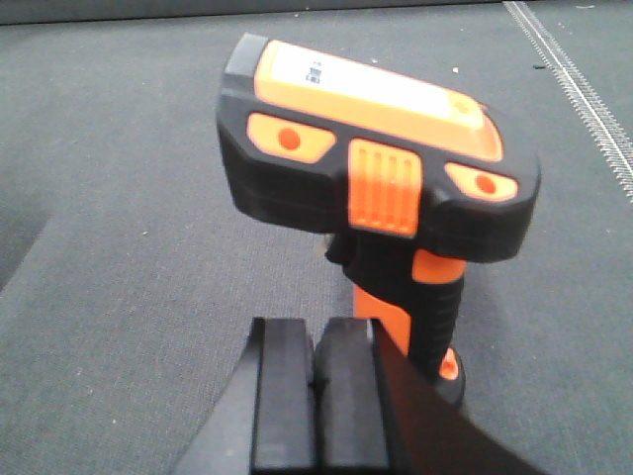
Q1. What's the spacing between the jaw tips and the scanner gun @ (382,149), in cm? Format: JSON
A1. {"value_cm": 5.7}

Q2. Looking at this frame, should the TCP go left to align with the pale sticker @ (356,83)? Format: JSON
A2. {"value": false}

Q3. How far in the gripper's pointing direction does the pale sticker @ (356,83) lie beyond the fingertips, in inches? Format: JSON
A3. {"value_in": 2.2}

